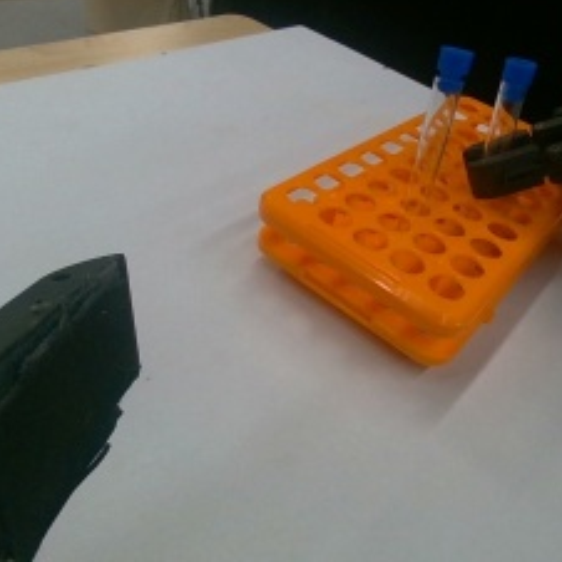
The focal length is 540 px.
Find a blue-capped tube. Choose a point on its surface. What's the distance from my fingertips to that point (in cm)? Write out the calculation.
Where the fingertips would meet: at (390, 273), depth ≈ 11.2 cm
Blue-capped tube: at (453, 58), depth ≈ 26.1 cm
Forward = object depth - fingertip depth = 26.1 - 11.2 = 14.9 cm
Right of the fingertips ≈ 4.4 cm
Down from the fingertips ≈ -10.2 cm
Total distance = √(forward² + right² + down²) = √(14.9² + 4.4² + (-10.2)²) = 18.6 cm
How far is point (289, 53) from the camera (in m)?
0.56
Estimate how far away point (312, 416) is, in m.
0.24
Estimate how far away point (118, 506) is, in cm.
19.8
